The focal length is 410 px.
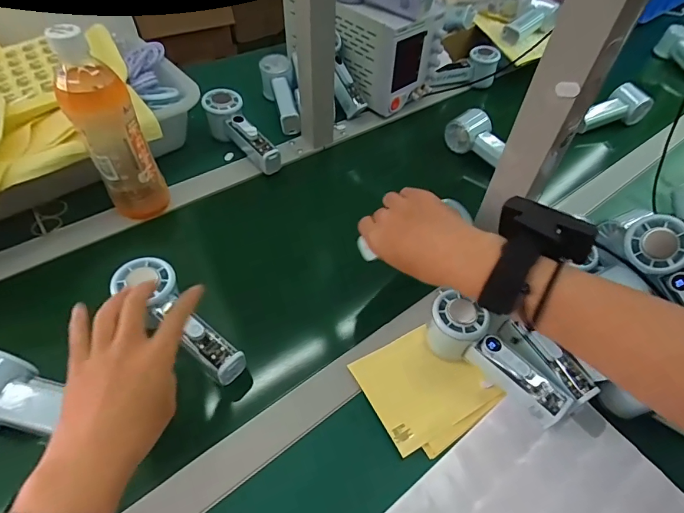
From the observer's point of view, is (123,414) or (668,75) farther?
(668,75)

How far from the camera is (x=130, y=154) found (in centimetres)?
47.6

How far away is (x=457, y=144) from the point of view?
0.66 m

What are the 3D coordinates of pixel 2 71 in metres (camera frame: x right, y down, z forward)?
(-0.428, -0.235, 0.556)

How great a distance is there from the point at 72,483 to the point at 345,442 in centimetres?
22.5

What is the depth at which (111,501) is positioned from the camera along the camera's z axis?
267 mm

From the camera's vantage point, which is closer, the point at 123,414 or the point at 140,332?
the point at 123,414

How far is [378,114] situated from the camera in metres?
0.70

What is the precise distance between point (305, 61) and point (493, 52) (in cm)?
40.6

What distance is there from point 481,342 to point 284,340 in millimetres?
820

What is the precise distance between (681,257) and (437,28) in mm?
492

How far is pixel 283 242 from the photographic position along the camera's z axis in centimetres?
107.8

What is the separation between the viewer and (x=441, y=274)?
0.33 meters

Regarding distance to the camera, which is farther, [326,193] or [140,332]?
[326,193]

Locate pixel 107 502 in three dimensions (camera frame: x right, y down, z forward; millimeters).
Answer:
(-143, 151, 265)

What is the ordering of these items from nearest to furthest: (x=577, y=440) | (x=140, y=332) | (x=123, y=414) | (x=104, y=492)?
(x=104, y=492) < (x=123, y=414) < (x=140, y=332) < (x=577, y=440)

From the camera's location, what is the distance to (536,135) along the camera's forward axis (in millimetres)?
322

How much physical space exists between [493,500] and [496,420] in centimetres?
6.8

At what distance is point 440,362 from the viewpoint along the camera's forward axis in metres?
0.43

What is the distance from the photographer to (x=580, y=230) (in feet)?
0.92

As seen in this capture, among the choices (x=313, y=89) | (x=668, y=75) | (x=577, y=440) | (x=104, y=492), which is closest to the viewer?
(x=104, y=492)

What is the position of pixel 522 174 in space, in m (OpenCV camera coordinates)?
(0.159, -0.072, 0.347)

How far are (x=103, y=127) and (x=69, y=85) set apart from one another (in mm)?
46
